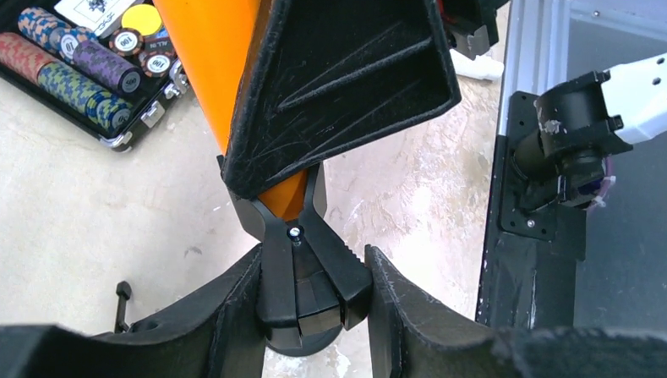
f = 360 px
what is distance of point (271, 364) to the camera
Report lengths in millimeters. 388
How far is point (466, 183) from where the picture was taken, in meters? 0.464
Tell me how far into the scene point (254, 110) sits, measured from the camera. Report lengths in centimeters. 10.7
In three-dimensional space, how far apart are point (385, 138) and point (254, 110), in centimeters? 38.0
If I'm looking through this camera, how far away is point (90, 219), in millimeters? 416
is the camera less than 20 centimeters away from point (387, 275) Yep
